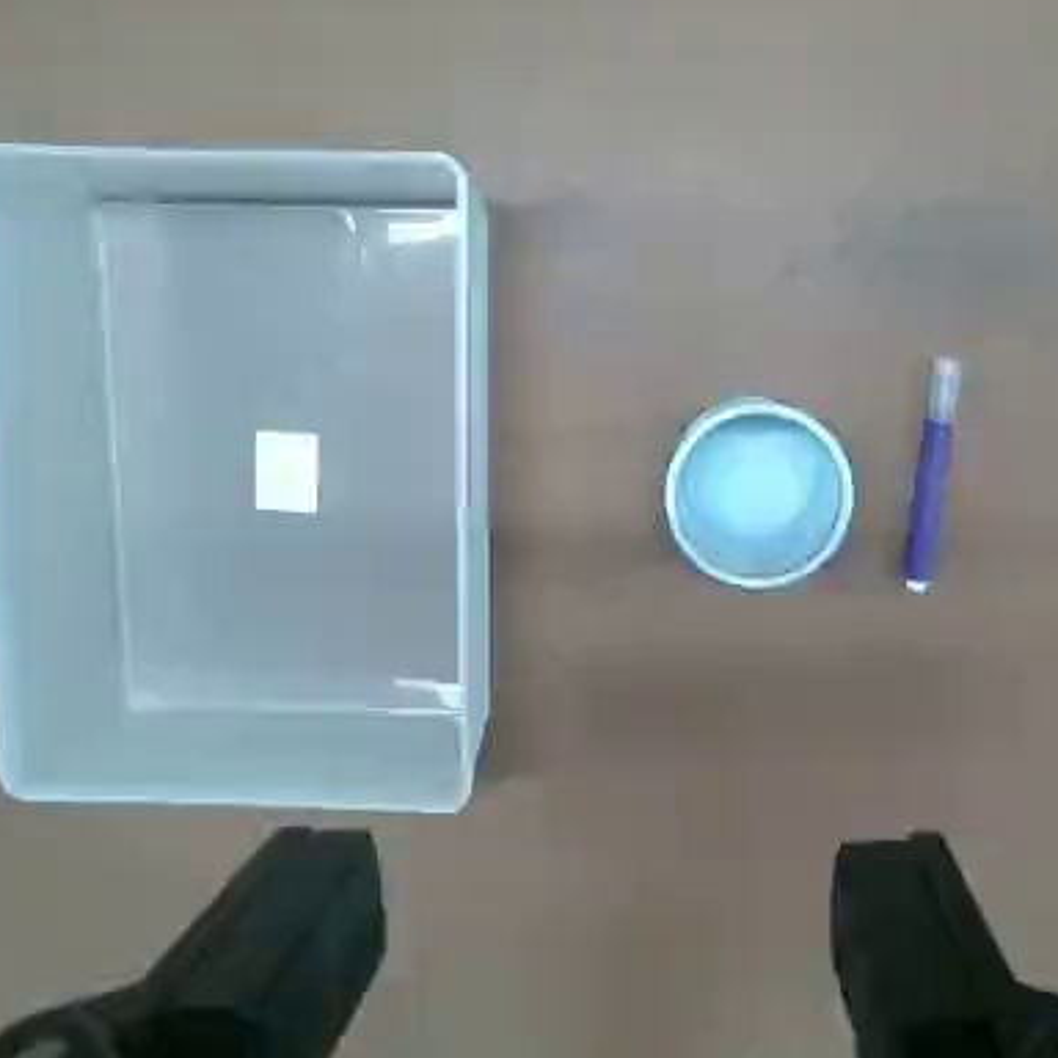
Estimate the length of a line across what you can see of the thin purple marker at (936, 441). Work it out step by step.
Real span: about 13.3 cm
Edge pixels: (918, 591), (946, 359)
Span in pixels = sqrt((946 - 918)^2 + (591 - 359)^2) = 234 px
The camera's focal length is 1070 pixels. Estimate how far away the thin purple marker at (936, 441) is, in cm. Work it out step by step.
Distance from the camera = focal length * real span / span in pixels = 1070 * 13.3 / 234 = 60.8 cm
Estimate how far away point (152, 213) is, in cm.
58.4
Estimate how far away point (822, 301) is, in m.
0.59
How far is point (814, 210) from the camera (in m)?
0.58
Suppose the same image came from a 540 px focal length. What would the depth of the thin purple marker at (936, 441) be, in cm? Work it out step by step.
Distance from the camera = focal length * real span / span in pixels = 540 * 13.3 / 234 = 30.7 cm
